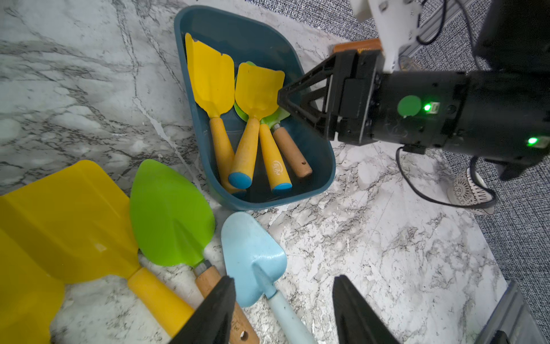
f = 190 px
| gripper line-up move for the wooden handle near column 289, row 148 | Right 11 mm and up 2 mm. |
| fingertip-to-yellow shovel near column 66, row 216 lateral offset | Left 175 mm. |
| the yellow shovel near column 66, row 216 forward offset from the fingertips along the tool axis | 63 mm. |
| planar end effector move to the dark teal storage box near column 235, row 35 | Left 60 mm and up 128 mm. |
| left or right from the gripper to the light blue shovel near column 255, row 258 | Left. |
